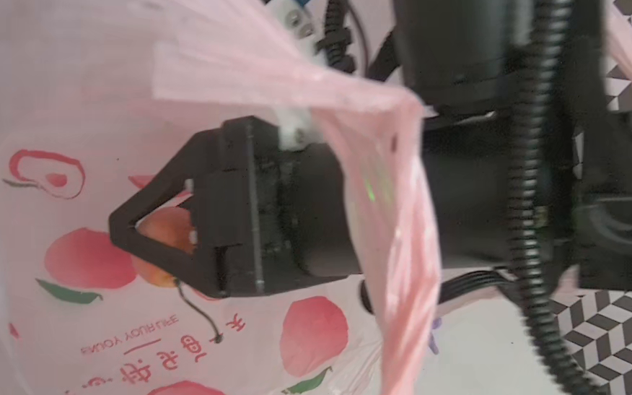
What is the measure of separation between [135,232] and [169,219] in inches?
0.63

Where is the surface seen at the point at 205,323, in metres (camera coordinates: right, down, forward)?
(-0.060, 0.067, 0.263)

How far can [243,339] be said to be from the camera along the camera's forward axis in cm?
26.3

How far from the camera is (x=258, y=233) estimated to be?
18.6cm

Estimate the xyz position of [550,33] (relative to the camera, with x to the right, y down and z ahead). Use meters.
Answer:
(0.064, -0.041, 0.135)

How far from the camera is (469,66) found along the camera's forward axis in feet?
0.491

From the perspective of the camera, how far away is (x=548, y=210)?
0.150 metres

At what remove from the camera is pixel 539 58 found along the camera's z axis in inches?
5.37

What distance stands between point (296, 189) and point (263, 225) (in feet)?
0.061

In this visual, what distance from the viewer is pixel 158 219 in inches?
8.76

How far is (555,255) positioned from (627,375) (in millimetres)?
573

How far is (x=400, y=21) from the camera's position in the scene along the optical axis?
15.8cm

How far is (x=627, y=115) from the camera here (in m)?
0.154

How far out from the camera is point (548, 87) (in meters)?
0.139

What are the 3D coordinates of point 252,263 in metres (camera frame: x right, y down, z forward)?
(-0.023, 0.025, 0.185)

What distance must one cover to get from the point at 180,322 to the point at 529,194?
19.3cm
